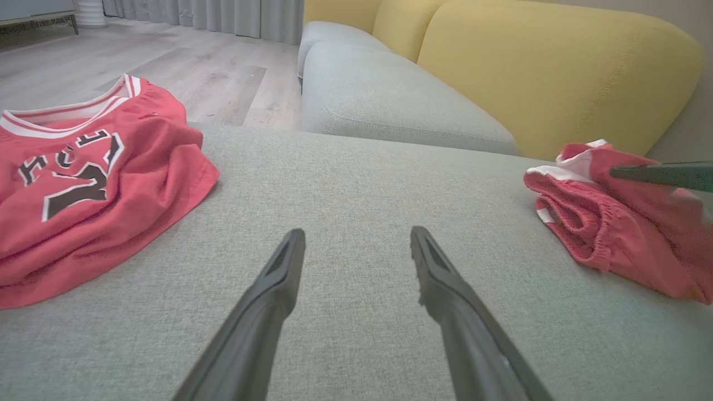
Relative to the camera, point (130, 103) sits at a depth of thirty-one centimetres.
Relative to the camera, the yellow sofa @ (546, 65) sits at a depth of seventy-two centimetres.
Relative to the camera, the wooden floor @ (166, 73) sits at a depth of one hundred sixty-two centimetres.
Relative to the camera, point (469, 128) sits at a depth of seventy centimetres.
